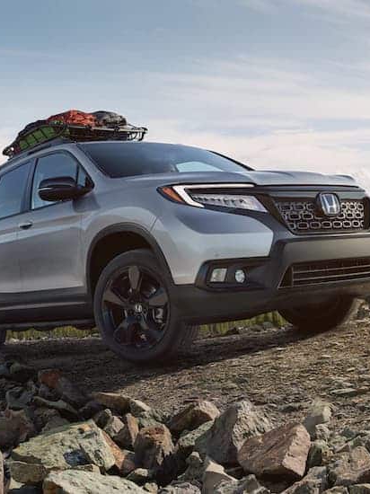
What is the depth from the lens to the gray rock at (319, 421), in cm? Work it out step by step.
Opposite edges: (316, 401), (316, 438)
Real size parallel to the image plane ≈ 26.1 cm
Apparent size = 438 - 401 = 37 px
Focal length ≈ 700 px
Distance = focal length × real size / apparent size = 700 × 26.1 / 37 = 493.8 cm
